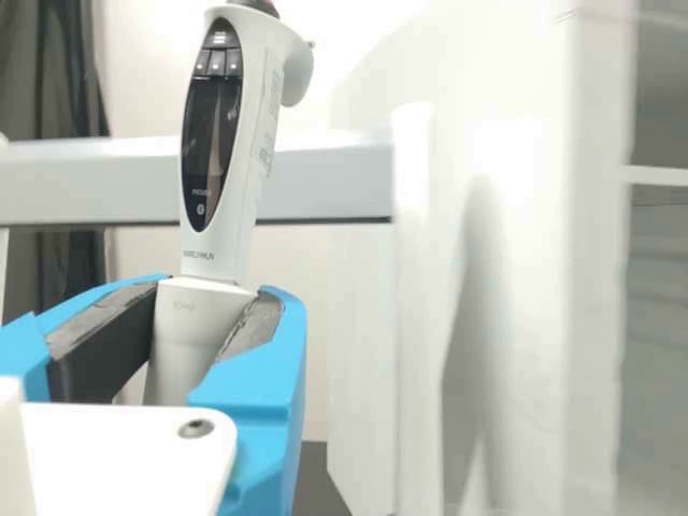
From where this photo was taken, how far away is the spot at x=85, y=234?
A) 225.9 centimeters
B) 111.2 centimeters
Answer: B
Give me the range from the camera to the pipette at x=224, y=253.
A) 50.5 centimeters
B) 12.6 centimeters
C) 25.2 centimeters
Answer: B
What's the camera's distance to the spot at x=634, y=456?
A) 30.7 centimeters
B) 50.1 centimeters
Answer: B
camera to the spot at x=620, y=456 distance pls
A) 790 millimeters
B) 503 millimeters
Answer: B
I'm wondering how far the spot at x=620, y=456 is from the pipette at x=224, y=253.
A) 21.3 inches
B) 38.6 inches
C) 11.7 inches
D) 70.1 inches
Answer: A
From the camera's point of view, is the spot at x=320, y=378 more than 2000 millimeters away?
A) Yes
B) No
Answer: B
